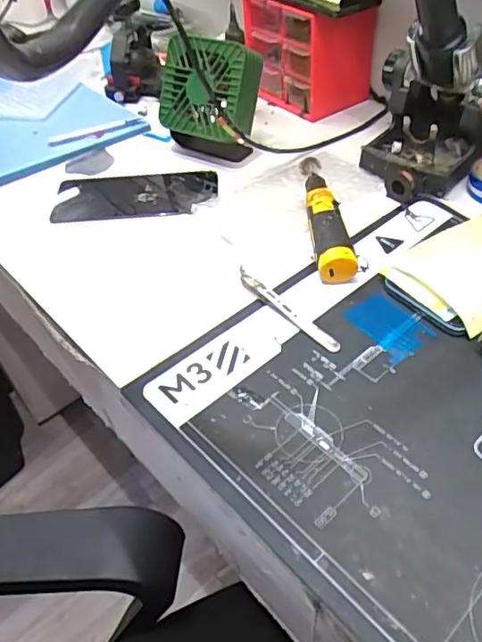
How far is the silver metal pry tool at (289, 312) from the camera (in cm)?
42.0
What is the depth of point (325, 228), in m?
0.478
